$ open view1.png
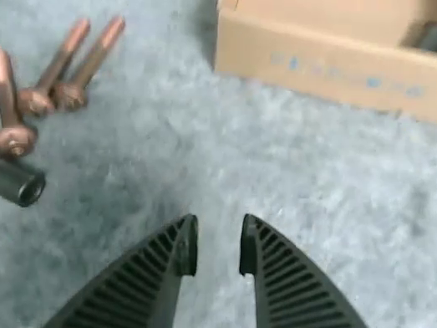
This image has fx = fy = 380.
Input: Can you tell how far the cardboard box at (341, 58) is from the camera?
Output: About 19.7 cm from the camera.
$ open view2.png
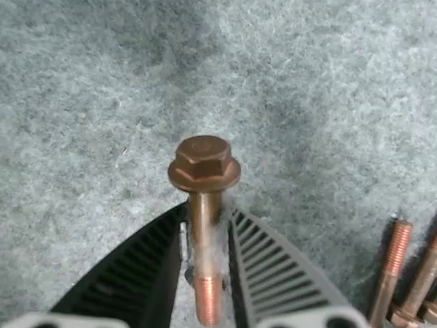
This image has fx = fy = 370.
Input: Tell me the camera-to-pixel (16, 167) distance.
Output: Its depth is about 16.6 cm.
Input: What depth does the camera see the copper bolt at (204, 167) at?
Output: 11.1 cm, roughly.
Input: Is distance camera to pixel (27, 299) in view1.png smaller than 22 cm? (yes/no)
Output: Yes
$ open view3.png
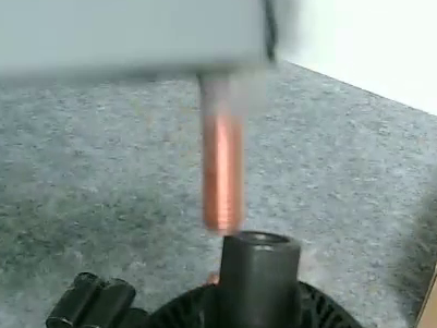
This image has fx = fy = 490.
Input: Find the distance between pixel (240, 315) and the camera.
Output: Looks like 10.8 cm.
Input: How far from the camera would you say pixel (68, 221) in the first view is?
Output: It's 19.1 cm away.
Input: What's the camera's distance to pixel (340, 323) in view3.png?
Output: 10.4 cm or so.
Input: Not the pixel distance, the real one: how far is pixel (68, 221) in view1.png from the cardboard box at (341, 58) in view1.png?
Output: I'd say 16.3 cm.
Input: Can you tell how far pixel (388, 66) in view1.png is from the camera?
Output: The camera is 19.5 cm from pixel (388, 66) in view1.png.
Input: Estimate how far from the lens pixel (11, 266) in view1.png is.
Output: Somewhere near 18.1 cm.
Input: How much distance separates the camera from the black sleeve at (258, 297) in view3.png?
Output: 10.7 cm from the camera.
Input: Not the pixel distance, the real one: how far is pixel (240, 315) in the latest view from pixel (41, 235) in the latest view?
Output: roughly 25.2 cm
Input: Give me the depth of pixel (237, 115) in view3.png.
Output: I'd estimate 10.8 cm.
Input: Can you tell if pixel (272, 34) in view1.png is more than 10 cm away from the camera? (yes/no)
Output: Yes
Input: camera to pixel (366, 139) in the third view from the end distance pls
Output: 22.3 cm, roughly.
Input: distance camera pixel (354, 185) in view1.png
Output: 20.9 cm or so.
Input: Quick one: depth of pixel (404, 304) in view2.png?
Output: Maybe 19.9 cm.
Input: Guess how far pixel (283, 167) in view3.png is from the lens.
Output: Approximately 39.4 cm.
